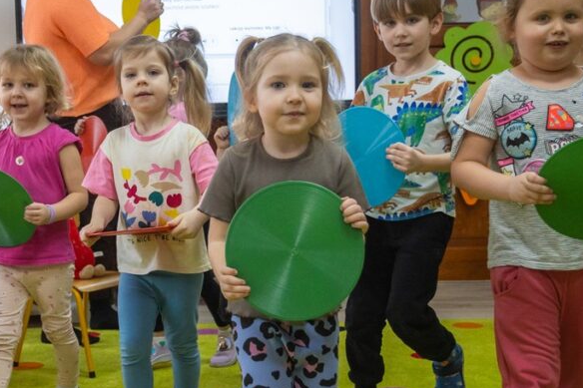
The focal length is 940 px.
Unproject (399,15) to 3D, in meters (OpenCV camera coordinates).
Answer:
(0.26, -0.42, 2.25)

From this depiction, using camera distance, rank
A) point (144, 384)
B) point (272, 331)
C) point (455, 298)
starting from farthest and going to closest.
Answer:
point (455, 298)
point (144, 384)
point (272, 331)

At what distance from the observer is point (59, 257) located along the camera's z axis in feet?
7.97

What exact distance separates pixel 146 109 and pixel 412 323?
2.65 ft

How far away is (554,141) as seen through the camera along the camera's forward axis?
1.74m

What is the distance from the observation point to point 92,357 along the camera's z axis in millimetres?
3069

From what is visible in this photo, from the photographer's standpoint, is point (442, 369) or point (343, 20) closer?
point (442, 369)

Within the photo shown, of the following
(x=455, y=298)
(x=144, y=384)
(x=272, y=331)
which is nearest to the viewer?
(x=272, y=331)

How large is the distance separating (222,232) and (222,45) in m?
2.86

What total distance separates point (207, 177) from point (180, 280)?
9.7 inches

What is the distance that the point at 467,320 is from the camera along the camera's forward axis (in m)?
3.73

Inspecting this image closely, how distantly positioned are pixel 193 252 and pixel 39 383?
105 centimetres

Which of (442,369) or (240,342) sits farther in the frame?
(442,369)

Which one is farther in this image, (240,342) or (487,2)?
(487,2)

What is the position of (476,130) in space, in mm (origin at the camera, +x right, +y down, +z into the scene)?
(350, -121, 1783)

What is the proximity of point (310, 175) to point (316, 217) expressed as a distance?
4.4 inches

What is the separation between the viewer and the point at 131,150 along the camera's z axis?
217 cm

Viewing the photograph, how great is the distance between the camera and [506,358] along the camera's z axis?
1752mm

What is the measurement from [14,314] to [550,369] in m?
1.38

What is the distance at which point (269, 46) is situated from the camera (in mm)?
1652

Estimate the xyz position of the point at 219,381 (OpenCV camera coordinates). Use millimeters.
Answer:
(-224, 581, 2878)

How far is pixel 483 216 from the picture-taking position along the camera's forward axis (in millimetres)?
4684

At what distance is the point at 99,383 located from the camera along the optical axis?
2.88m
